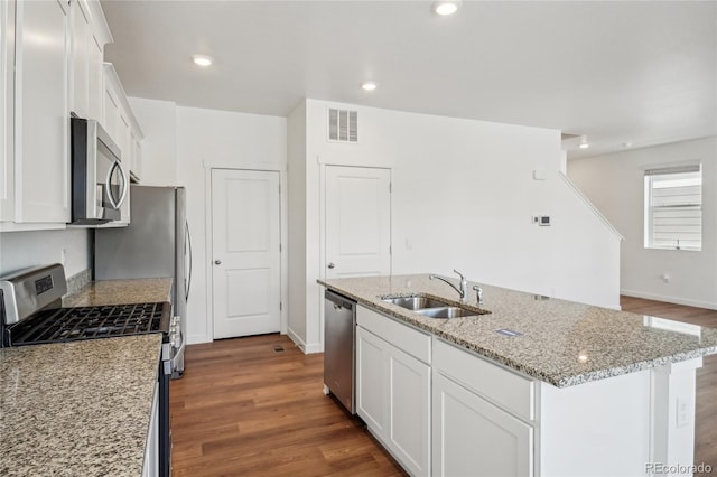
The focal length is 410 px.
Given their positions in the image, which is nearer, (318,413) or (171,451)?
(171,451)

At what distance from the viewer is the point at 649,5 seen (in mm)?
2510

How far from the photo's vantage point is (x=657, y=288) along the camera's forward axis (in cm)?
706

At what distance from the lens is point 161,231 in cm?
353

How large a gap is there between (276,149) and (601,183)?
20.7ft

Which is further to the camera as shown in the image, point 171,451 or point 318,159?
point 318,159

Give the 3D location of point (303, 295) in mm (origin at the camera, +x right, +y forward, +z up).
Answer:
(-595, 4422, -607)

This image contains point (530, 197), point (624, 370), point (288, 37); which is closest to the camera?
point (624, 370)

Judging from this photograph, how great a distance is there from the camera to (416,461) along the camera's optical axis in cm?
201

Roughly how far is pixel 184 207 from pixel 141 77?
1.21 meters

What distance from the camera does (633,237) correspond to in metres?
7.37

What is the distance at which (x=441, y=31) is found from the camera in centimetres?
280

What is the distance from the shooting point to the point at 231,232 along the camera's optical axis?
4770 millimetres

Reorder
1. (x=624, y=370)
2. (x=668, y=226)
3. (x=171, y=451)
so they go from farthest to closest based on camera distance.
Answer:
(x=668, y=226) → (x=171, y=451) → (x=624, y=370)

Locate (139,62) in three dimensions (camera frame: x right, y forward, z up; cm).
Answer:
(-175, 329, 141)

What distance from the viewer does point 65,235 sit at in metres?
2.70

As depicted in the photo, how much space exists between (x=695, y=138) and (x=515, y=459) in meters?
7.21

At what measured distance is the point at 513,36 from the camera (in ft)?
9.50

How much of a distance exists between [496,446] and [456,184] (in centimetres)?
397

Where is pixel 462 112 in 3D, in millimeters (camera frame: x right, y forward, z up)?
(1217, 4836, 1480)

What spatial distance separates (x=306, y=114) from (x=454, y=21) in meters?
1.99

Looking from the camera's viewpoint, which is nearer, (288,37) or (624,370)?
(624,370)

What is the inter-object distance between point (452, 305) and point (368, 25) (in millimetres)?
1887
